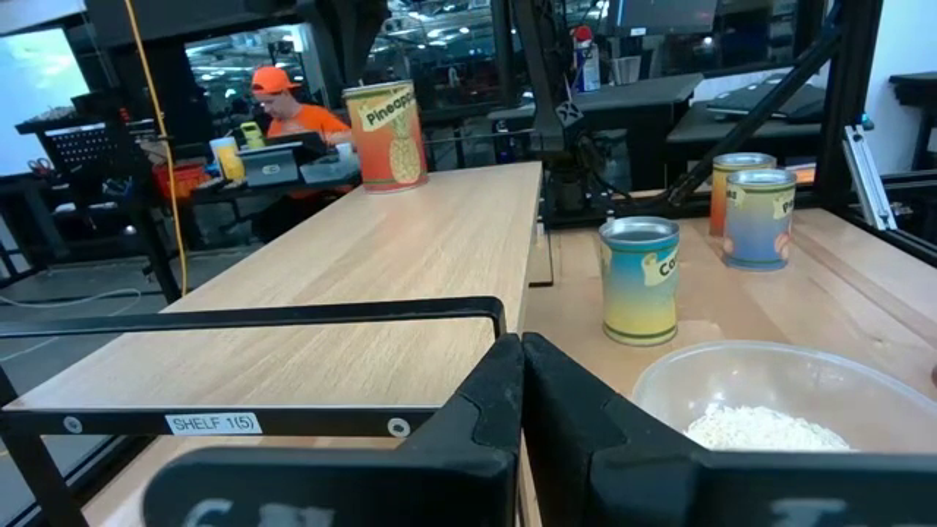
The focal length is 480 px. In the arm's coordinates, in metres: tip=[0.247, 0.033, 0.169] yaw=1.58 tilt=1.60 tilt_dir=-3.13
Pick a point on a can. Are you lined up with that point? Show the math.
Can: at (639, 236)
Going straight down, the gripper lands at: (527, 463)
Gap right in the image ≈ 0.122 m
Gap up in the image ≈ 0.293 m
Image right, in the arm's axes = (cos(yaw), sin(yaw)) = (cos(1.58), sin(1.58)) = (-0.009, 1.000)
Image up, in the arm's axes = (-sin(yaw), cos(yaw)) = (-1.000, -0.009)
Move = gap right * image right + gap up * image up = 0.122 * (-0.009, 1.000) + 0.293 * (-1.000, -0.009) = (-0.294, 0.119) m
Goal = tip + move = (0.247, 0.033) + (-0.294, 0.119) = (-0.047, 0.152) m
Length of the move = sqrt((-0.294)^2 + 0.119^2) = 0.317 m
Lined up (within 0.02 m)? 0.317 >= 0.02, so no
